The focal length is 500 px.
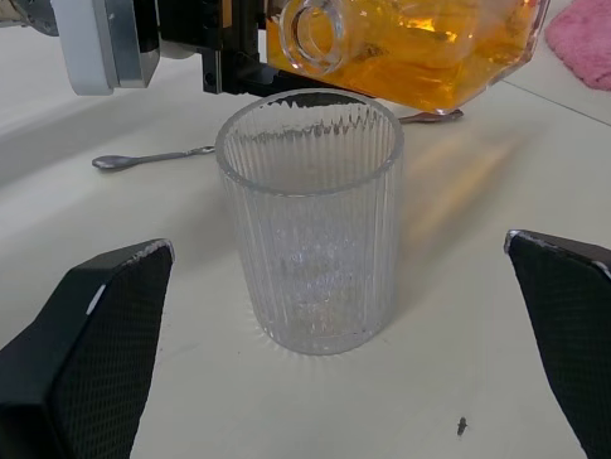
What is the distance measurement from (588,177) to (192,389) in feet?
0.797

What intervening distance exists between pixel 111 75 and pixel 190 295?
0.109 m

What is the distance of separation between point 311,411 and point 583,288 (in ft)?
0.463

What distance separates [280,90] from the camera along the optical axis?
0.718 feet

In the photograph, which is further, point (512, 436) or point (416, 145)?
point (416, 145)

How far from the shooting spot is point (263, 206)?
163 mm

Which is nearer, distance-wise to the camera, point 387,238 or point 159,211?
point 387,238

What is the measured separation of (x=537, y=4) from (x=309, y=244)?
13.9 centimetres

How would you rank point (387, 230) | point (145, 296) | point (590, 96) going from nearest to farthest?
point (145, 296), point (387, 230), point (590, 96)

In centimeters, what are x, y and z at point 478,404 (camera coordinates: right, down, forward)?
(6.7, 6.8, 19.6)

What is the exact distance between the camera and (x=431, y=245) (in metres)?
0.257

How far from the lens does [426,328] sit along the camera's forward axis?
222 millimetres

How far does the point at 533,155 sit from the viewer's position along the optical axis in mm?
303

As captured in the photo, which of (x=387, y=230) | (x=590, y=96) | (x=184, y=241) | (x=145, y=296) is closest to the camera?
(x=145, y=296)

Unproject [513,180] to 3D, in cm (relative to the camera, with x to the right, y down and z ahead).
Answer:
(12.0, -2.8, 28.8)

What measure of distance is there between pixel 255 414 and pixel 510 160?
211mm

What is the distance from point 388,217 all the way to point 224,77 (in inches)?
3.71

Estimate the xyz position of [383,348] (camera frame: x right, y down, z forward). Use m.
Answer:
(0.034, 0.051, 0.217)

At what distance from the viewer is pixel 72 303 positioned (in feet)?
0.228

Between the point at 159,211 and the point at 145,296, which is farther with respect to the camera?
the point at 159,211

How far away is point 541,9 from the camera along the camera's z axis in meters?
0.207

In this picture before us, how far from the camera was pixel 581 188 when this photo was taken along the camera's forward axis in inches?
10.97

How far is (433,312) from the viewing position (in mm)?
228
